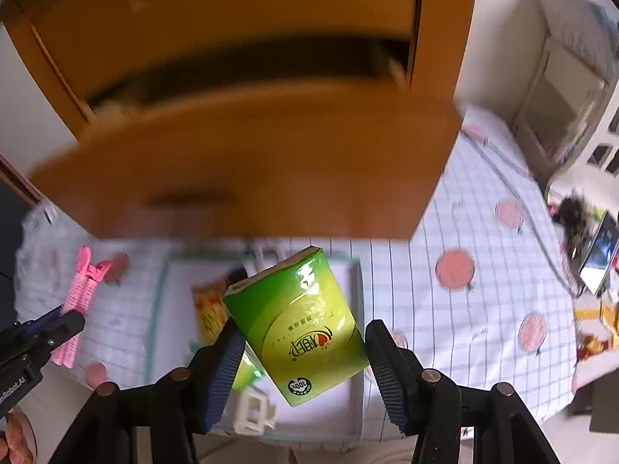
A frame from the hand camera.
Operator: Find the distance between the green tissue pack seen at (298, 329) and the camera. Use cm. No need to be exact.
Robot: Roughly 10 centimeters.
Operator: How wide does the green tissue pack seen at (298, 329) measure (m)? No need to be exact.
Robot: Looks like 0.04 meters.
